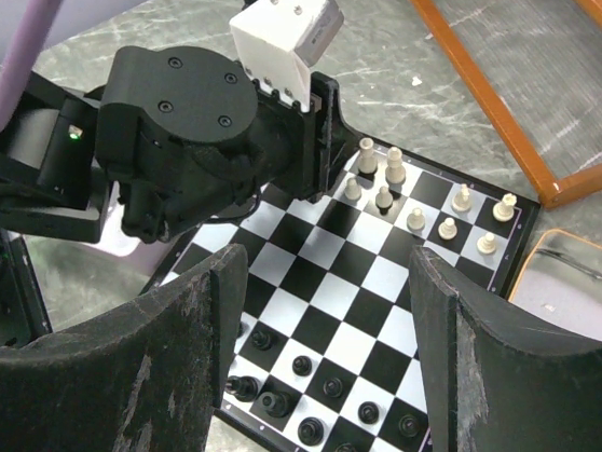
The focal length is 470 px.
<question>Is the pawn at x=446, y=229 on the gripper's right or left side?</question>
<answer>right</answer>
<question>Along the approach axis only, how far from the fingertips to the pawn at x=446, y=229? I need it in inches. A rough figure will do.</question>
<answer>6 in</answer>
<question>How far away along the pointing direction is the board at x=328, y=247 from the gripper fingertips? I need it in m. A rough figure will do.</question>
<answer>0.15 m</answer>
